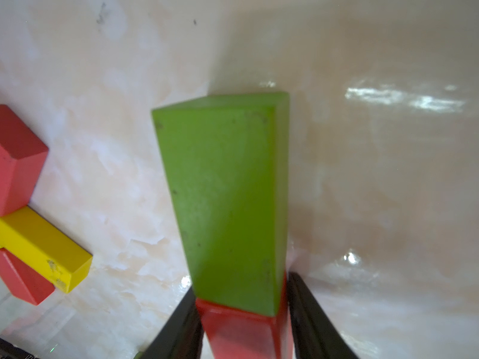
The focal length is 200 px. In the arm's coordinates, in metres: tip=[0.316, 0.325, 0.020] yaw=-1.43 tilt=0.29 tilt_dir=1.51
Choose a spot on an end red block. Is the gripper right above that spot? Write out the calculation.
End red block: at (245, 335)
Spot straight below the gripper: (246, 288)
Gap right in the image ≈ 0.006 m
Gap up in the image ≈ 0.006 m, ignoring height (the point only appears below the landing spot because of the viewpoint)
Image right, in the arm's axes = (cos(yaw), sin(yaw)) = (cos(-1.43), sin(-1.43)) = (0.140, -0.990)
Image up, in the arm's axes = (-sin(yaw), cos(yaw)) = (0.990, 0.140)
Move = gap right * image right + gap up * image up = 0.006 * (0.140, -0.990) + 0.006 * (0.990, 0.140) = (0.007, -0.005) m
Goal = tip + move = (0.316, 0.325) + (0.007, -0.005) = (0.323, 0.320) m
Distance to move = sqrt(0.007^2 + (-0.005)^2) = 0.009 m
Lined up (within 0.02 m)? 0.009 < 0.02, so yes
